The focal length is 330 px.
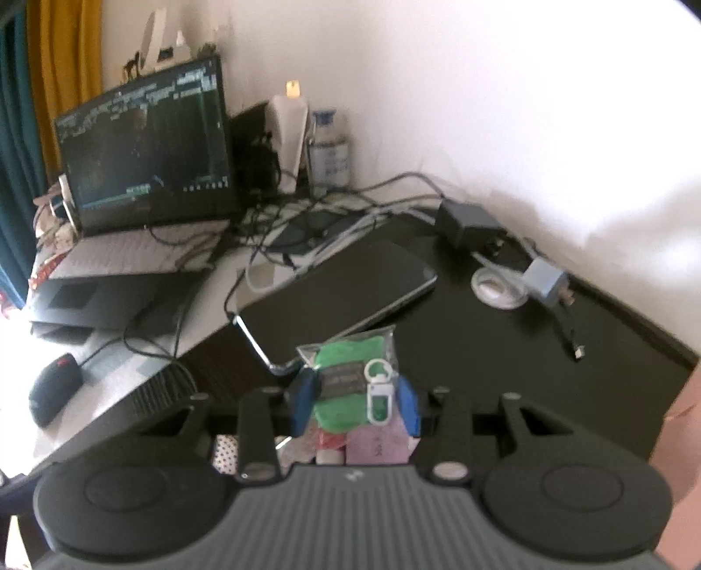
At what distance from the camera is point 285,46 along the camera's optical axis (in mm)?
435

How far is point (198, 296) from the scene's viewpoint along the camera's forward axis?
1.101 ft

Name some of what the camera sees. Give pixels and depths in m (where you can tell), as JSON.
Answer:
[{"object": "laptop", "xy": [145, 145], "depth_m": 0.368}, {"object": "dark tablet", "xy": [337, 293], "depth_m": 0.273}, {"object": "power adapter", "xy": [469, 219], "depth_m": 0.306}, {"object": "white clip", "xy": [372, 400], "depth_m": 0.124}, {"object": "black mouse", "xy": [54, 387]}]

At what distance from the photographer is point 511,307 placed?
0.265 metres

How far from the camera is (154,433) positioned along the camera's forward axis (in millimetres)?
68

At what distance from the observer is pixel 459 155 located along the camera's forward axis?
354mm

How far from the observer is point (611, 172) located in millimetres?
225

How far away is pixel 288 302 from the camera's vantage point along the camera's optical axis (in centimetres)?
26.5

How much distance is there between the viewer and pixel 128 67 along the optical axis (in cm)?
60.0

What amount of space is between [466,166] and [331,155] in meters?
0.206

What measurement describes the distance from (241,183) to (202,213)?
0.244 ft

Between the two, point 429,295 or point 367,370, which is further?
point 429,295

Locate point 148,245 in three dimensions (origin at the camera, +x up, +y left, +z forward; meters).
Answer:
(0.079, 0.295, 0.397)

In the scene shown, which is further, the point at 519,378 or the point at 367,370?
the point at 519,378

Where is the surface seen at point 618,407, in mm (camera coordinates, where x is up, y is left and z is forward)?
(-85, -211, 182)

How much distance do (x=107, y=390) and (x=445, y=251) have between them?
0.377m

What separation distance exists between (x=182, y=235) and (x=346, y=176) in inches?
10.39

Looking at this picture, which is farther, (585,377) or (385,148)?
(385,148)
